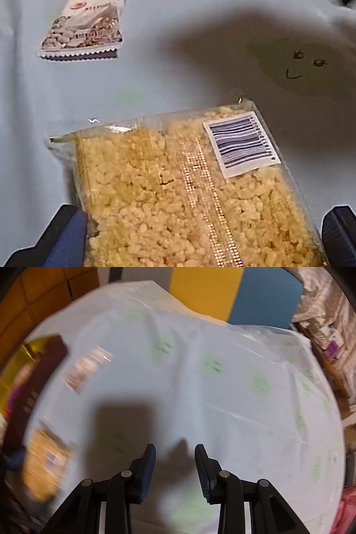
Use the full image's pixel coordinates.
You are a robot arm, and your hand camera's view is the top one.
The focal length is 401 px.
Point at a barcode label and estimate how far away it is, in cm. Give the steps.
Position in the image: (240, 140)
Edge pixels: (214, 151), (269, 135)
Span in the image = √((269 - 214)² + (151 - 135)²) = 57 px
Actual span ≈ 2.0 cm
Distance = focal length × actual span / span in the image = 401 × 2.0 / 57 = 14.1 cm
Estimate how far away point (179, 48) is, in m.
0.227
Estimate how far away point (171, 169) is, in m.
0.127
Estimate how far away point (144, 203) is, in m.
0.118
